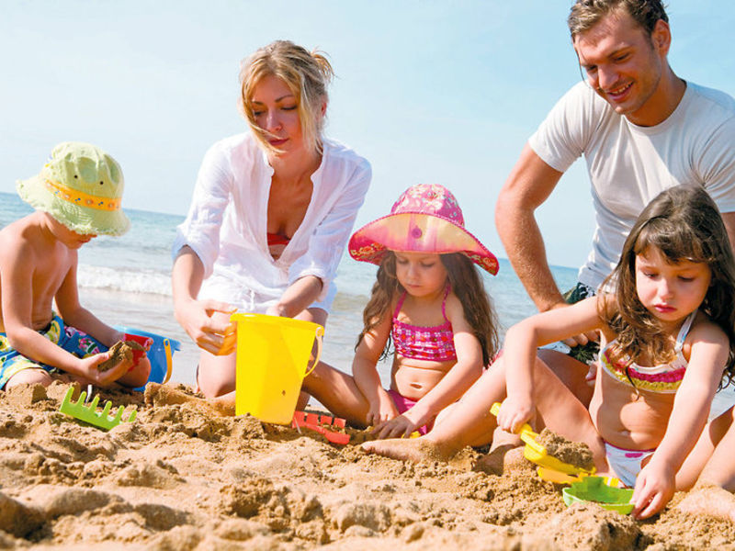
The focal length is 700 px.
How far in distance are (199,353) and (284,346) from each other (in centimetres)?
221

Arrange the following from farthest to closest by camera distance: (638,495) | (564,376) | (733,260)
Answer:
(564,376)
(733,260)
(638,495)

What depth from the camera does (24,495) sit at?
52.4 inches

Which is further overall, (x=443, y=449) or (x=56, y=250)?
(x=56, y=250)

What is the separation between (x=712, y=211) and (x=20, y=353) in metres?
2.74

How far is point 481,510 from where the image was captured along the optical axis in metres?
1.85

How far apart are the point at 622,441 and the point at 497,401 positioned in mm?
455

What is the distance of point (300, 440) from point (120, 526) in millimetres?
1213

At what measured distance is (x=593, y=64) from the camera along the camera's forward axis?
2709 mm

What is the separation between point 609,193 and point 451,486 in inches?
58.9

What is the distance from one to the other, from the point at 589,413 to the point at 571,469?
21.1 inches

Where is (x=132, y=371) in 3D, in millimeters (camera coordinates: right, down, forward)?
(-1047, 428, 3113)

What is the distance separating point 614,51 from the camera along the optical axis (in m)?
2.65

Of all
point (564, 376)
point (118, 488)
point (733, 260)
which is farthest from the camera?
point (564, 376)

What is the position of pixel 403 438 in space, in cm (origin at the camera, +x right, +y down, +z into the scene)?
(13, 61, 259)

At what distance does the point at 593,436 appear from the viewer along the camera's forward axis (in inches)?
98.6

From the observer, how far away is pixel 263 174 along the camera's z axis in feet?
10.9

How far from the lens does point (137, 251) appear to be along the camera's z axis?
12.9m

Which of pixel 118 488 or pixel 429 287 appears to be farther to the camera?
pixel 429 287

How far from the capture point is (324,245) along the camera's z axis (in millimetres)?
3279

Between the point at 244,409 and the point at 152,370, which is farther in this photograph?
the point at 152,370

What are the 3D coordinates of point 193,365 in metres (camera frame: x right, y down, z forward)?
(-1.06, 0.55, 4.26)

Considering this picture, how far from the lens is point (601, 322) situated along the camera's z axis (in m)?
2.49
